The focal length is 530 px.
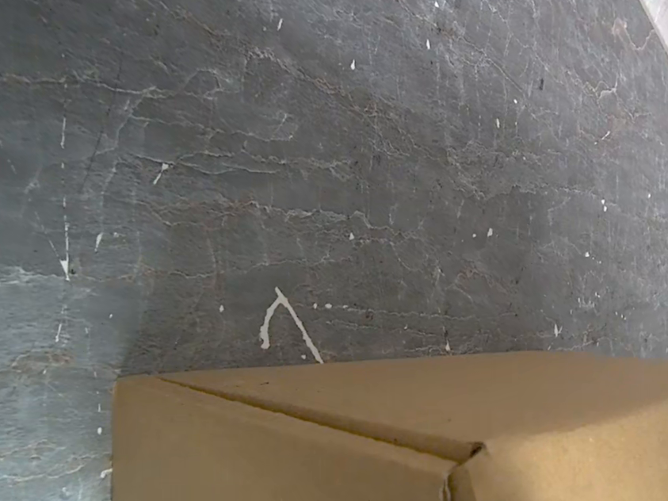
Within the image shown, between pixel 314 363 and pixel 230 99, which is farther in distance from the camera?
pixel 314 363

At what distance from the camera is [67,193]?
212 millimetres

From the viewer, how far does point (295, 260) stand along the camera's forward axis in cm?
25.8

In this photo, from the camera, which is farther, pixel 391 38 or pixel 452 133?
pixel 452 133

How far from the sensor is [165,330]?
0.23 meters

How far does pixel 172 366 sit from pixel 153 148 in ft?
0.25

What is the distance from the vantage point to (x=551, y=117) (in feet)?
1.26

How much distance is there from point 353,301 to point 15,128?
0.462 feet

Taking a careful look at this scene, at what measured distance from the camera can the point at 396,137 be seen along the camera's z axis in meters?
0.29

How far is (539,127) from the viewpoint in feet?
1.23

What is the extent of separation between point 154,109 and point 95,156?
0.03 meters

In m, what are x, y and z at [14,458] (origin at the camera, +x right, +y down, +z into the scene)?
(-0.095, 0.062, 0.202)

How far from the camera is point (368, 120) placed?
0.28 meters

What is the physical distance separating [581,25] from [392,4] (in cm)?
21.2

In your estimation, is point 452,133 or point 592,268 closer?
point 452,133

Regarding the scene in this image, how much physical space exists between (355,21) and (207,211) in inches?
4.64

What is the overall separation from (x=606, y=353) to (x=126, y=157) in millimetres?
404

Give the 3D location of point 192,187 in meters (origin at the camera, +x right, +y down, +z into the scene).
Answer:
(-0.050, -0.022, 0.234)

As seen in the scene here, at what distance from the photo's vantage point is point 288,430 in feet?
0.42

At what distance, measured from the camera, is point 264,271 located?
250 mm

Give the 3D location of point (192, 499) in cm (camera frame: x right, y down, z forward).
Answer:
(-3.7, 6.5, 16.4)

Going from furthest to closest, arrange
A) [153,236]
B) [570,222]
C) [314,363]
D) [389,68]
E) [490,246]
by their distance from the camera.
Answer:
[570,222] → [490,246] → [389,68] → [314,363] → [153,236]

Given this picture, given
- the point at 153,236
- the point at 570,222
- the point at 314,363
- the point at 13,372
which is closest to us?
the point at 13,372
